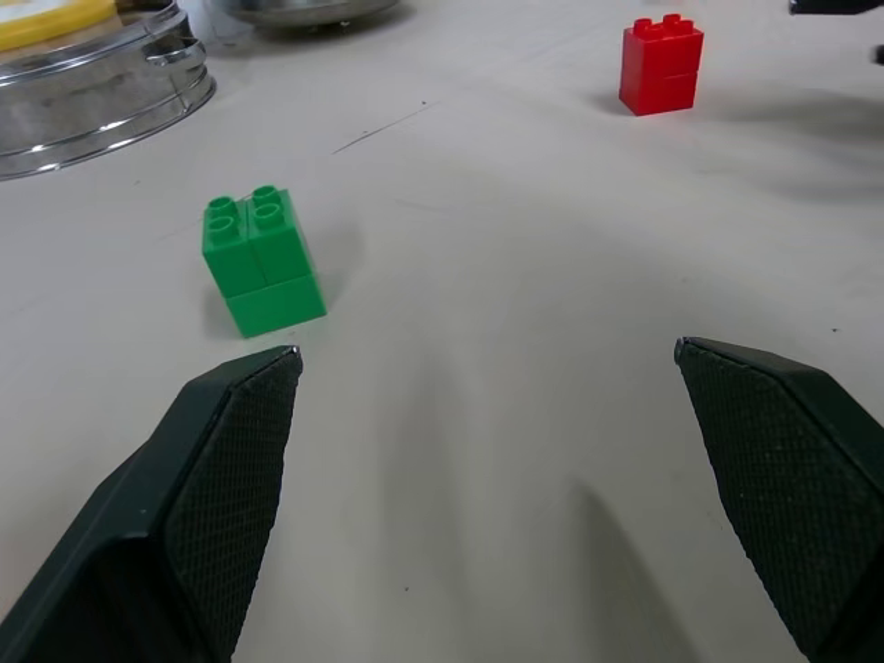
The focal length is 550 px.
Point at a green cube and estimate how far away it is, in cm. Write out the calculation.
Position in the image: (290, 303)
Endpoints: (234, 318), (320, 294)
Span in pixels = √((320 - 234)² + (318 - 294)²) = 89 px
Actual span ≈ 3.0 cm
Distance from the camera = focal length × actual span / span in pixels = 550 × 3.0 / 89 = 18.5 cm
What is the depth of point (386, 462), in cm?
14.2
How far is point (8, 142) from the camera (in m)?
0.327
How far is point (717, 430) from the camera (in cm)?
8.9
